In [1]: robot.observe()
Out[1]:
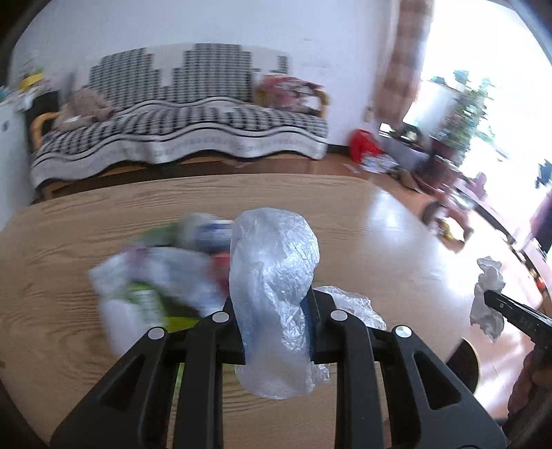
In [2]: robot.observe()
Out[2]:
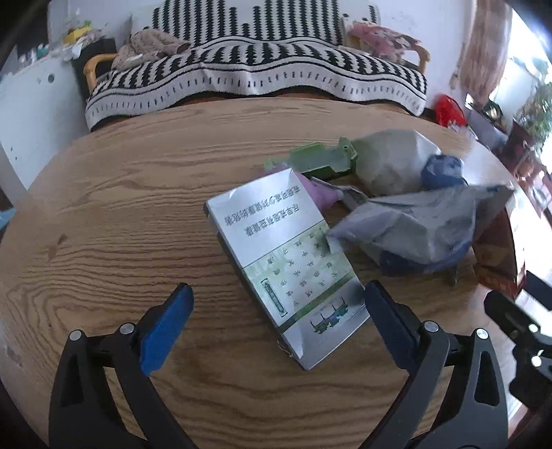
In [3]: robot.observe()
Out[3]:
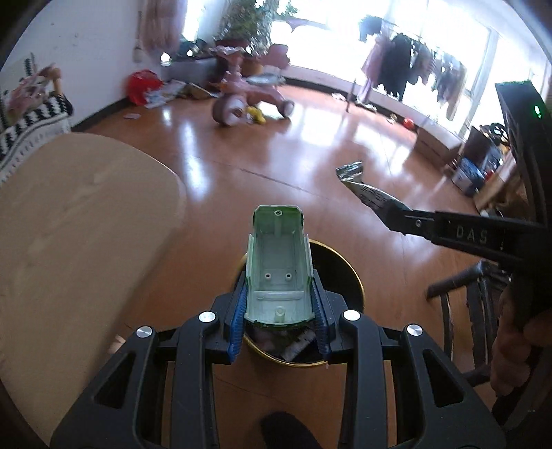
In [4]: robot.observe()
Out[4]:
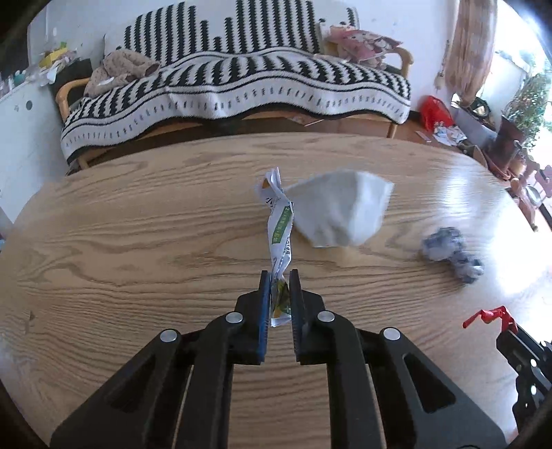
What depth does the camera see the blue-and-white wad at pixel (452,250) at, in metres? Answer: From where the picture was taken, the blue-and-white wad at pixel (452,250) is about 0.14 m away.
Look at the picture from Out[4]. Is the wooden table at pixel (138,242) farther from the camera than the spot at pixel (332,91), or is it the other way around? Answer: Of the wooden table at pixel (138,242) and the spot at pixel (332,91), the more distant from the viewpoint is the spot at pixel (332,91).
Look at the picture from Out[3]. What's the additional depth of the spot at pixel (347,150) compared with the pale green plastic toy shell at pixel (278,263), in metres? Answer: The depth of the spot at pixel (347,150) exceeds that of the pale green plastic toy shell at pixel (278,263) by 1.22 m.
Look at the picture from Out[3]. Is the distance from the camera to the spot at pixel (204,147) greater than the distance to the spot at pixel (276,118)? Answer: No.
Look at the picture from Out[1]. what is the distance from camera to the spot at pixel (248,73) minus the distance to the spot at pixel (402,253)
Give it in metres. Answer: Relative to the camera, the spot at pixel (248,73) is deeper than the spot at pixel (402,253) by 0.83 m.
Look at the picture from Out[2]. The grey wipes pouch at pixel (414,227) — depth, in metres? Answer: The grey wipes pouch at pixel (414,227) lies at roughly 0.10 m from the camera.
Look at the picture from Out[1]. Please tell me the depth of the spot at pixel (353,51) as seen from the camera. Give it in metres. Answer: In camera coordinates, the spot at pixel (353,51) has a depth of 1.49 m.
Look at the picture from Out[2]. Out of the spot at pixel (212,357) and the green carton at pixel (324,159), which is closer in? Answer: Of the spot at pixel (212,357) and the green carton at pixel (324,159), the camera is closer to the spot at pixel (212,357).
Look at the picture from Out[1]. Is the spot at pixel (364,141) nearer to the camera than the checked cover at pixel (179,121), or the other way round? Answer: Comparing the checked cover at pixel (179,121) and the spot at pixel (364,141), the smaller distance from the camera belongs to the checked cover at pixel (179,121).
